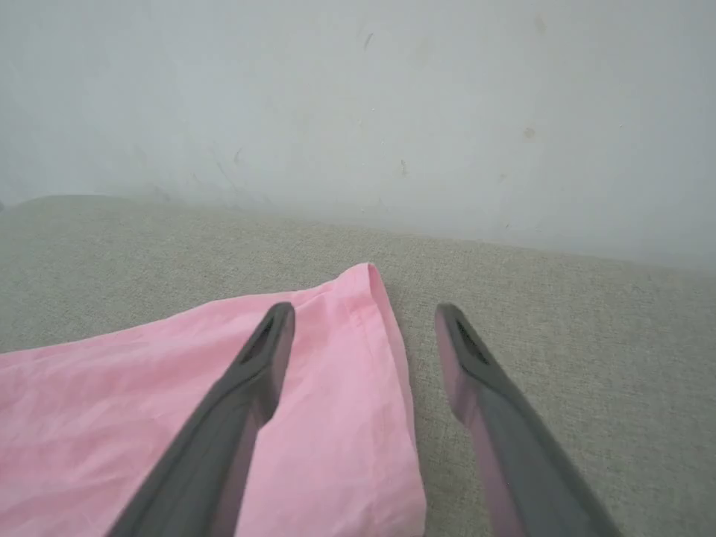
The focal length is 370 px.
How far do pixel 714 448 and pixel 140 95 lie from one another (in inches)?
24.34

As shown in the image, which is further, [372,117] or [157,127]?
[157,127]

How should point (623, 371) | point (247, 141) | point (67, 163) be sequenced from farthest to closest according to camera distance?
1. point (67, 163)
2. point (247, 141)
3. point (623, 371)

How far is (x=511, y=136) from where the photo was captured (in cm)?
34.4

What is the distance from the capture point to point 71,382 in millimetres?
215

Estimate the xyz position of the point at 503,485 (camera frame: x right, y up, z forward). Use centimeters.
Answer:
(2.5, -3.7, 6.2)

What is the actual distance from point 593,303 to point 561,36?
0.677 ft

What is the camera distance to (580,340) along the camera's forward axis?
22.7 cm

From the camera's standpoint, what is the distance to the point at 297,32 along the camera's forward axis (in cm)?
34.4

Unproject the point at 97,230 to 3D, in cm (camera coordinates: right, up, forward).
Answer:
(-27.7, 4.0, 39.1)

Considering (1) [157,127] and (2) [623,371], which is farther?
(1) [157,127]

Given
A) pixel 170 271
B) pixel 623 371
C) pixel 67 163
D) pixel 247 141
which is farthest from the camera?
pixel 67 163

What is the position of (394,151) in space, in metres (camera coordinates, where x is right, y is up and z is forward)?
(0.038, 0.126, 0.399)

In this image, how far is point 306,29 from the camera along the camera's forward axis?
13.34 inches

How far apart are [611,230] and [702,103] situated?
0.14 meters

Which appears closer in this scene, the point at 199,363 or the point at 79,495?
the point at 79,495

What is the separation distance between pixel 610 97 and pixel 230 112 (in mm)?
387

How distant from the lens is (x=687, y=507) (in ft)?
0.51

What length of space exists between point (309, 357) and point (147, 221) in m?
0.28

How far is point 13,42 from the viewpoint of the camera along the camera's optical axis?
46.6 cm

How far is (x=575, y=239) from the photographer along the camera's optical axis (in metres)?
0.40

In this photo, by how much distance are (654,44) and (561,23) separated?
70mm

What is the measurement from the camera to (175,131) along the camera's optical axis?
0.48 metres
